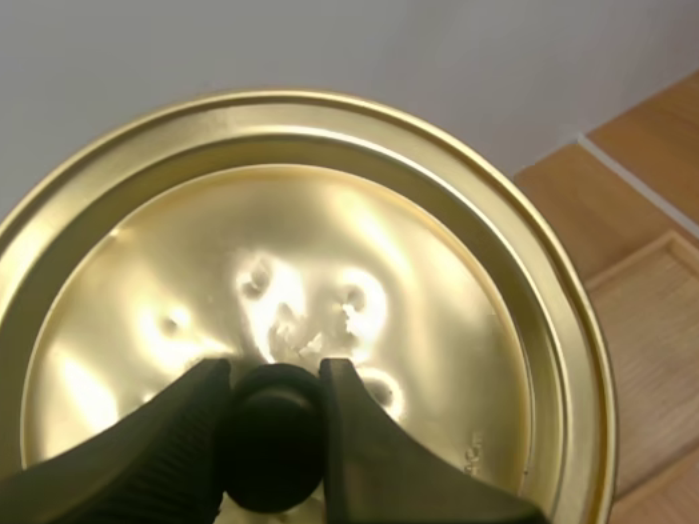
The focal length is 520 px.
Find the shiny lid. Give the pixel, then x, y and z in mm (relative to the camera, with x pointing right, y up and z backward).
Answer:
(296, 291), at (-15, -8, -149)

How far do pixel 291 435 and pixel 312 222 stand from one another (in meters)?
0.06

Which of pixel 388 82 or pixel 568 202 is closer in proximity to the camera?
pixel 388 82

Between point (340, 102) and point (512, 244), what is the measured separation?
63 millimetres

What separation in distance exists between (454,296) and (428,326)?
0.037 ft

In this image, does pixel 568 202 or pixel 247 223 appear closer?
pixel 247 223

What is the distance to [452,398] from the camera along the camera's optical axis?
149mm

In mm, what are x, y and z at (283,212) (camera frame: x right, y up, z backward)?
(-20, 15, -152)

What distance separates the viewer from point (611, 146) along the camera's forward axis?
0.59 m

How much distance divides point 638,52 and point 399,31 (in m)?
0.32

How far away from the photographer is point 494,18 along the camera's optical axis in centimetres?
38.9

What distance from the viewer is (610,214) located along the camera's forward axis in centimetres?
54.5

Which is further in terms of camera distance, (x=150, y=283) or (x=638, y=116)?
(x=638, y=116)

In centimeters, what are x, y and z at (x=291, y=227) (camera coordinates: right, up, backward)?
(-1.7, 1.0, -15.2)

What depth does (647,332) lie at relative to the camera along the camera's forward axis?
469 millimetres

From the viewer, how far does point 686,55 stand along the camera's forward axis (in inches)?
23.13

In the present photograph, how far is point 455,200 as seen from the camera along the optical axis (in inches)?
5.85

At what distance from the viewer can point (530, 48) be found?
439 millimetres
